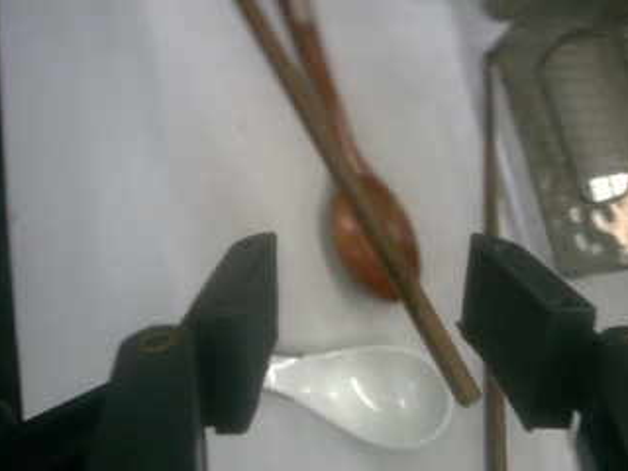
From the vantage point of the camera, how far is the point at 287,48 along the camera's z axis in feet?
0.753

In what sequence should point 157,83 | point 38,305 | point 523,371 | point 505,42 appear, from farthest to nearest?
point 505,42, point 157,83, point 38,305, point 523,371

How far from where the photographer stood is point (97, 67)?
206mm

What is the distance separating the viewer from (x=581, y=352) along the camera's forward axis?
6.8 centimetres

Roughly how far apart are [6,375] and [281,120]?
162mm

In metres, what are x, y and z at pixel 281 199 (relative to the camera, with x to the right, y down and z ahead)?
(-0.016, -0.018, 0.210)

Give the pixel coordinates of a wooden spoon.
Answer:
(379, 244)

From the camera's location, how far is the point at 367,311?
20.7cm

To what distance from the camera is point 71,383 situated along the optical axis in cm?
17.5

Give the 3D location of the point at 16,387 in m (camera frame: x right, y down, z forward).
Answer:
(-0.117, 0.060, 0.173)

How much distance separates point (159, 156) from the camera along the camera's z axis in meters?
0.203

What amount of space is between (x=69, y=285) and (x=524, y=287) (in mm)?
177

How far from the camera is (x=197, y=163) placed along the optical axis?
0.205 meters

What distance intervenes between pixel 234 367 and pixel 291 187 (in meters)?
0.149

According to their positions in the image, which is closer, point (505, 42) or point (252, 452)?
point (252, 452)

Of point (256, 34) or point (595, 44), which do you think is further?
point (256, 34)

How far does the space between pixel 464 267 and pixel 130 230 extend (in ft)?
0.540

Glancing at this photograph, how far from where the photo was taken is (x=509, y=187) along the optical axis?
0.785 ft
